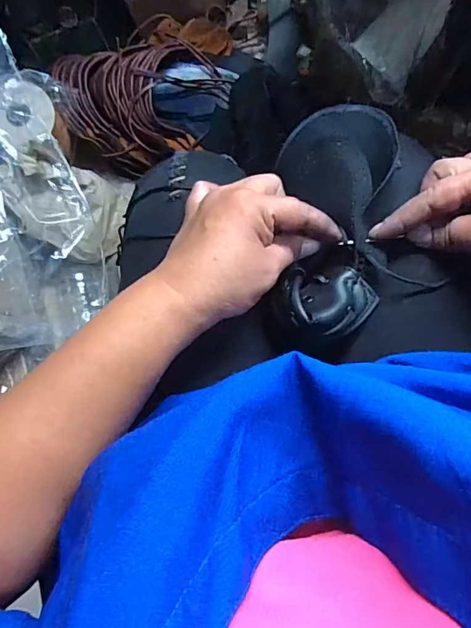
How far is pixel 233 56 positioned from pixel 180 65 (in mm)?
105

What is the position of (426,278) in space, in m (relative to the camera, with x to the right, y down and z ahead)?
(0.130, -0.024, 0.301)

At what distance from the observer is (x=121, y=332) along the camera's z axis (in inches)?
9.61

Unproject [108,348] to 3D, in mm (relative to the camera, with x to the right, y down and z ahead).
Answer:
(-68, 18, 239)

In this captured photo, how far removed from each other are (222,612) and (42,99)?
0.755 metres

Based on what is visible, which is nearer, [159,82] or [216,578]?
[216,578]

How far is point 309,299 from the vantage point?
31.2 cm

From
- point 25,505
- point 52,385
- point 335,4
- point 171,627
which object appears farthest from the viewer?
point 335,4

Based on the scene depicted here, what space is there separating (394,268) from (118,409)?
202mm

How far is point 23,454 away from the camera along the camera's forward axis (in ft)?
0.702

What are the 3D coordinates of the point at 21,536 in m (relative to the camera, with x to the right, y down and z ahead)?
(-0.099, 0.102, 0.204)

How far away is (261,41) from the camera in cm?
81.9

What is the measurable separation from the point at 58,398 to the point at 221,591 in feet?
0.434

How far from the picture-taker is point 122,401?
0.783 ft

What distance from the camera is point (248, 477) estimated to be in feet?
0.522

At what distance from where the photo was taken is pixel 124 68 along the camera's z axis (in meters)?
0.709

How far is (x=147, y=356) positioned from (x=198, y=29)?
2.277ft

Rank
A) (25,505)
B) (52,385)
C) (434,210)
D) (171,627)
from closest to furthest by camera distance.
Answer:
1. (171,627)
2. (25,505)
3. (52,385)
4. (434,210)

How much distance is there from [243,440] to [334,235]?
0.611 ft

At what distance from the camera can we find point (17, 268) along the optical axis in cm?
56.0

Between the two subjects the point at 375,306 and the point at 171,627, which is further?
the point at 375,306

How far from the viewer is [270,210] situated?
0.270m

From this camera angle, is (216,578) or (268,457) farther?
(268,457)
